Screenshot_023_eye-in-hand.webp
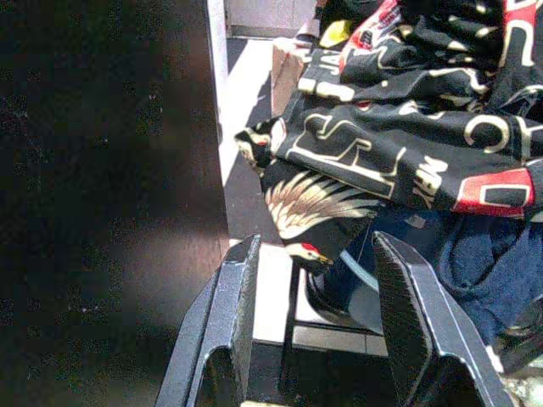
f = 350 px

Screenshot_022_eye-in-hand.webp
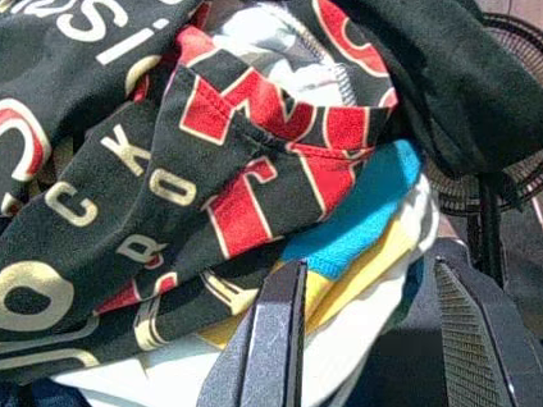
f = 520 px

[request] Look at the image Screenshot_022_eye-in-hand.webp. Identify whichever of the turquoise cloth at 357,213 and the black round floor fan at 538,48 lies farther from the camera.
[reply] the black round floor fan
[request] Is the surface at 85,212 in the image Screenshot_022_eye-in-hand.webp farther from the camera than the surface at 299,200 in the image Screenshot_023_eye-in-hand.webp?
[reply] nope
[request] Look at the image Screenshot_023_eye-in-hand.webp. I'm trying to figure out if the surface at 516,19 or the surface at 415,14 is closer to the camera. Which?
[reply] the surface at 516,19
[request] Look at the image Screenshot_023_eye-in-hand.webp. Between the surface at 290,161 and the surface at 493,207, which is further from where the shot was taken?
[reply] the surface at 290,161
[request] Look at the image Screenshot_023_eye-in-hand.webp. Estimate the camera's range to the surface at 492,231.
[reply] 22.7 cm
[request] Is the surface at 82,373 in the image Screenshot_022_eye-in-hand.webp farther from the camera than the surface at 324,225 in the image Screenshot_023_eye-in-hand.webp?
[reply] nope
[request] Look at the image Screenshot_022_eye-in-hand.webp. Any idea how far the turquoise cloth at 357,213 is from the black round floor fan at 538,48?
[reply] 57.4 cm
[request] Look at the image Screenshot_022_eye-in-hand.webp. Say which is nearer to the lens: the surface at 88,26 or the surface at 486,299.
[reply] the surface at 486,299
